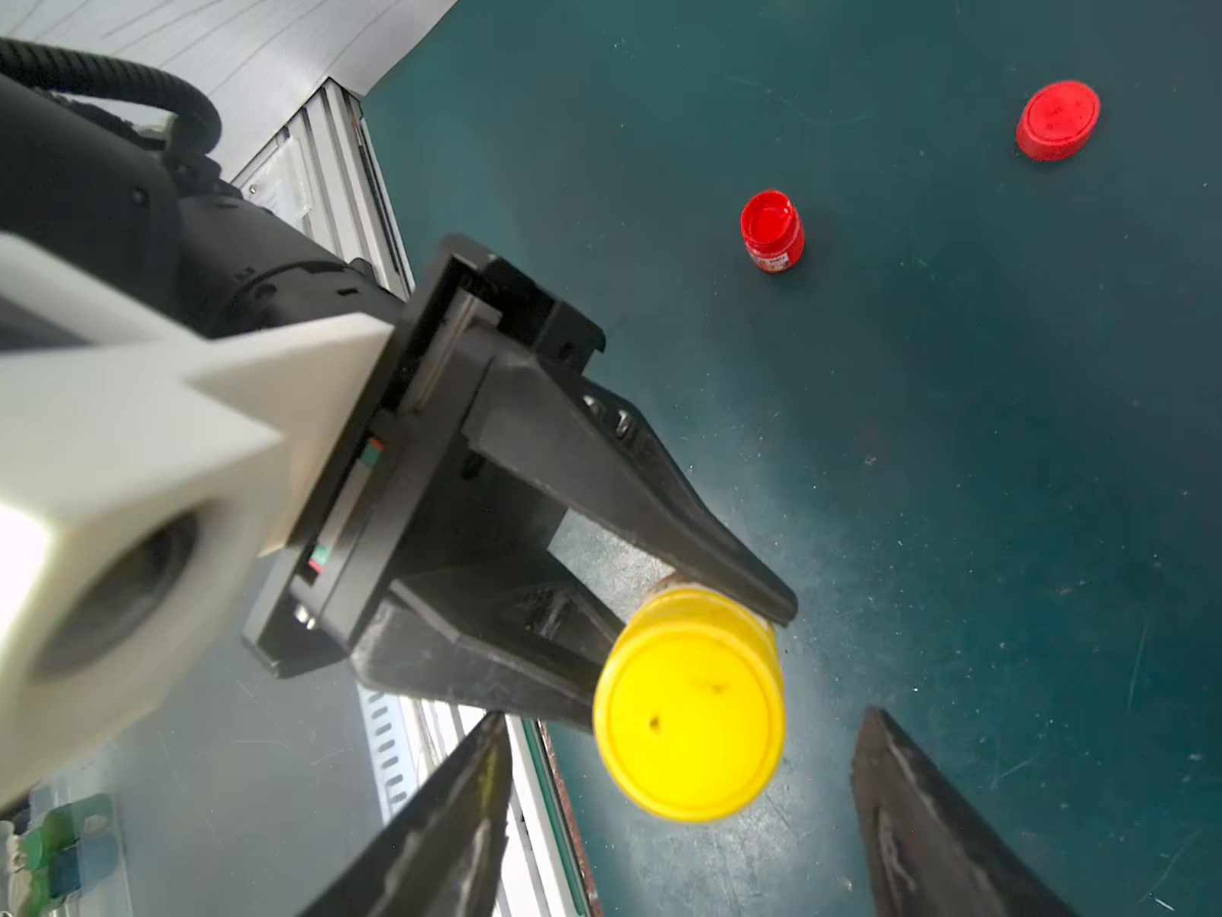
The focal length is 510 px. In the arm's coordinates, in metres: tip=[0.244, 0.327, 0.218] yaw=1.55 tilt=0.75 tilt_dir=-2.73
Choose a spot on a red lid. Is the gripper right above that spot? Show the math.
Red lid: at (1058, 122)
Going straight down, the gripper lands at: (673, 741)
Error right in the image ≈ 0.138 m
Error up in the image ≈ 0.239 m
Image right, in the arm's axes = (cos(yaw), sin(yaw)) = (cos(1.55), sin(1.55)) = (0.021, 1.000)
Image up, in the arm's axes = (-sin(yaw), cos(yaw)) = (-1.000, 0.021)
Move = error right * image right + error up * image up = 0.138 * (0.021, 1.000) + 0.239 * (-1.000, 0.021) = (-0.236, 0.143) m
New position = tip + move = (0.244, 0.327) + (-0.236, 0.143) = (0.008, 0.470) m
Distance to move = sqrt((-0.236)^2 + 0.143^2) = 0.276 m
Lined up (within 0.02 m)? 0.276 >= 0.02, so no
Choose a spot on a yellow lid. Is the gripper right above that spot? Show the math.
Yellow lid: at (691, 692)
Going straight down, the gripper lands at: (673, 741)
Error right in the image ≈ 0.005 m
Error up in the image ≈ 0.009 m
Image right, in the arm's axes = (cos(yaw), sin(yaw)) = (cos(1.55), sin(1.55)) = (0.021, 1.000)
Image up, in the arm's axes = (-sin(yaw), cos(yaw)) = (-1.000, 0.021)
Move = error right * image right + error up * image up = 0.005 * (0.021, 1.000) + 0.009 * (-1.000, 0.021) = (-0.009, 0.005) m
New position = tip + move = (0.244, 0.327) + (-0.009, 0.005) = (0.235, 0.332) m
Distance to move = sqrt((-0.009)^2 + 0.005^2) = 0.010 m
Lined up (within 0.02 m)? 0.010 < 0.02, so yes
